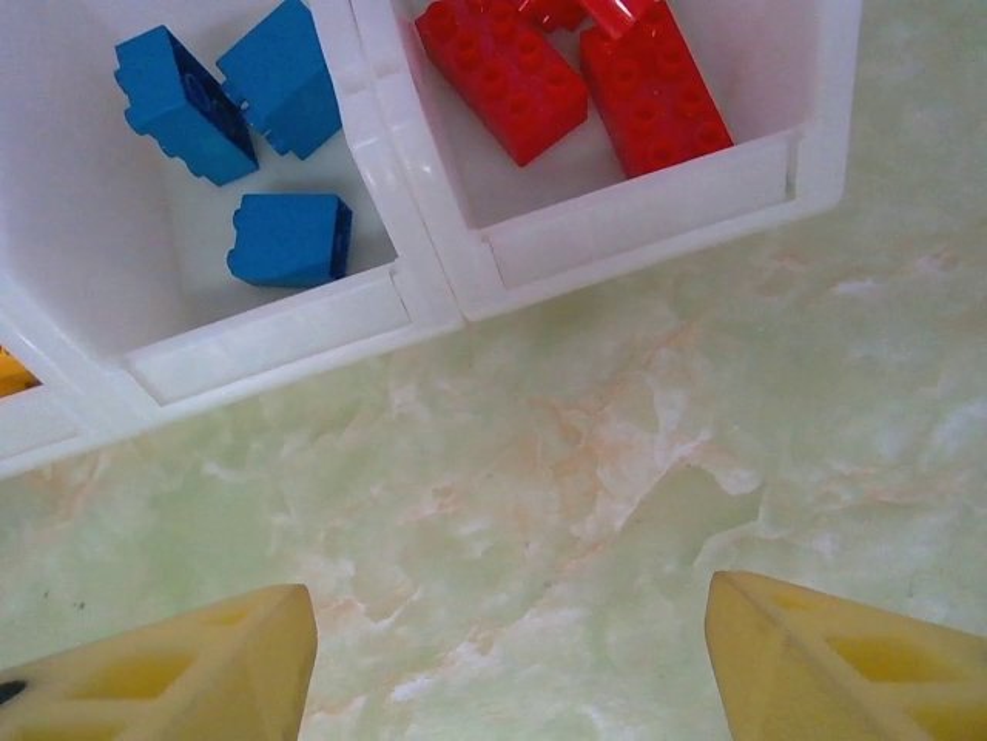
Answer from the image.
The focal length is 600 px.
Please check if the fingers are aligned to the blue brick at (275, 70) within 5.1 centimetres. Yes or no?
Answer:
no
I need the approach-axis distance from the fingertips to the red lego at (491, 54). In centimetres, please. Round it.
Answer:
Roughly 17 centimetres.
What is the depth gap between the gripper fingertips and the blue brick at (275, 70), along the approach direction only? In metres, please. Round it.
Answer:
0.17 metres along the approach axis.
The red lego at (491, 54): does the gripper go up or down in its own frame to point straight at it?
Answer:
Go up.
